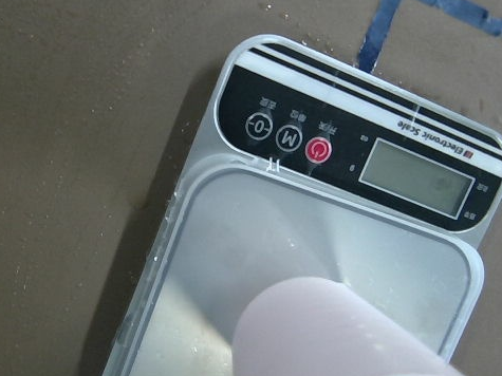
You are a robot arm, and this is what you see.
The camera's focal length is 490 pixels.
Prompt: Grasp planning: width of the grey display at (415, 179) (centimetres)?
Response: 2.1 centimetres wide.

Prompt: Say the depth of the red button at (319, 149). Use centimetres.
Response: 21.9 centimetres or so.

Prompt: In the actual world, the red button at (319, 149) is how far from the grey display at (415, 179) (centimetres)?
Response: Around 4.9 centimetres, point to point.

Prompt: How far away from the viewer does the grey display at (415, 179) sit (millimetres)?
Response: About 227 millimetres.

